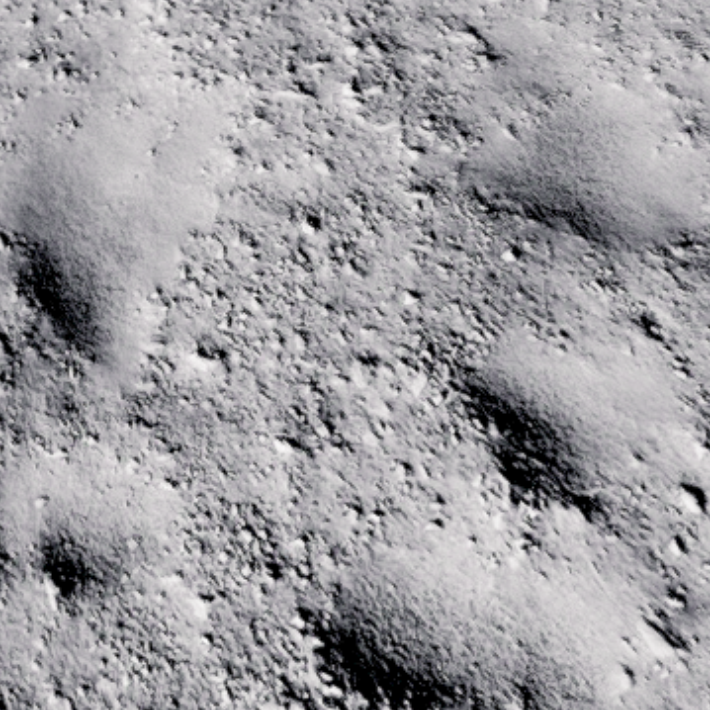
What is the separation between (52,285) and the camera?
3.14m

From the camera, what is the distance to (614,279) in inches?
120

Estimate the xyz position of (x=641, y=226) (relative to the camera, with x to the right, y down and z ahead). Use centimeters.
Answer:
(129, -61, 316)

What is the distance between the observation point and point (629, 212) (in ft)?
10.4

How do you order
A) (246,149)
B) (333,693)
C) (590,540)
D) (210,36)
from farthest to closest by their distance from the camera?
1. (210,36)
2. (246,149)
3. (590,540)
4. (333,693)

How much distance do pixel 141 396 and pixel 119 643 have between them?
1.05 m

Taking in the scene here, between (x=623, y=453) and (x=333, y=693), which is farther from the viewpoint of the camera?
(x=623, y=453)

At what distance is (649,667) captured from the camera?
251 centimetres

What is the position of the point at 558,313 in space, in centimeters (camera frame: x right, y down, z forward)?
(87, -20, 300)

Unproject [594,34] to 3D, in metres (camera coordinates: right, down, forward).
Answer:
(1.26, -1.75, 3.59)

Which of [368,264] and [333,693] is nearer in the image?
[333,693]

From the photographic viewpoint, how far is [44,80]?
11.8 ft

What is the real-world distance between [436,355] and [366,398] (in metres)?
0.37

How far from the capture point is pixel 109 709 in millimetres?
2488

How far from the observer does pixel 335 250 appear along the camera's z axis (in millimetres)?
3123

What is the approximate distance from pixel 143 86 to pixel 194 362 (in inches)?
72.3

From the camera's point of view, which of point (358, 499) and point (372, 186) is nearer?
point (358, 499)

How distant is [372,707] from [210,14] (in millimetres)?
3761

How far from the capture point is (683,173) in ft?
10.7

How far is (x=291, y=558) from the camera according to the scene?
2.66 meters

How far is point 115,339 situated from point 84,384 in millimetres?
271

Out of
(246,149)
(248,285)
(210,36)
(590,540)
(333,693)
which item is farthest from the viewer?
(210,36)

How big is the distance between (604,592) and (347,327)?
1.43 meters
